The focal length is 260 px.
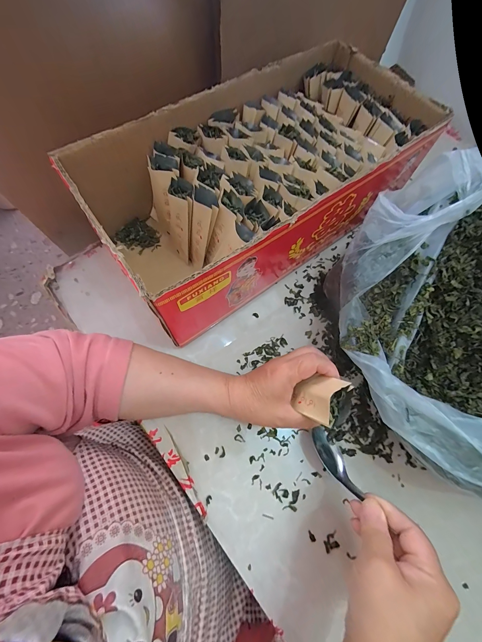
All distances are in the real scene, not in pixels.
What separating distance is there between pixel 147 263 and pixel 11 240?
49.36 inches

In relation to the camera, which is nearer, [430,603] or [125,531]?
[430,603]

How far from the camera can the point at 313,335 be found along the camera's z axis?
1.221ft

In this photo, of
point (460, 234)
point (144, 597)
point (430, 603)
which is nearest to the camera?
point (430, 603)

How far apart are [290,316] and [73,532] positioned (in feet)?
1.075

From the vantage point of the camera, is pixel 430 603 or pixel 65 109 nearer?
pixel 430 603

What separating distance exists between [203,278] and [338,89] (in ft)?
1.236

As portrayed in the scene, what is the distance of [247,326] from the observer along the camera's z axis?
0.374 m

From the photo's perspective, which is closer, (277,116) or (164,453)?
(164,453)

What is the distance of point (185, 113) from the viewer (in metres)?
0.336

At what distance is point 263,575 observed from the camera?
274 millimetres

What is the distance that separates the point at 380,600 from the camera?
0.603 ft

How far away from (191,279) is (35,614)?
23.8 cm

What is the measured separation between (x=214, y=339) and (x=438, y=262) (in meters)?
0.279

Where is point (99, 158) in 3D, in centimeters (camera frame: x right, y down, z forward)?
(-18.5, -21.2, 34.0)

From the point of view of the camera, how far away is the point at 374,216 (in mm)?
297

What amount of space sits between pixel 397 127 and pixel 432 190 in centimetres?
13.1

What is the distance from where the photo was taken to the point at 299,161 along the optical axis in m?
0.355

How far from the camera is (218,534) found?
28.6 centimetres

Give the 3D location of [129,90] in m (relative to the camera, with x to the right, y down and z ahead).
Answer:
(-0.160, -0.330, 0.373)

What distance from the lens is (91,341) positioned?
0.916 ft

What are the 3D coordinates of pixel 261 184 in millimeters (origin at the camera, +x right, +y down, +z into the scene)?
(26, -168, 322)

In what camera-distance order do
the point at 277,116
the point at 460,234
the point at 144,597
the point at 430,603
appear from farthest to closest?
the point at 277,116, the point at 460,234, the point at 144,597, the point at 430,603
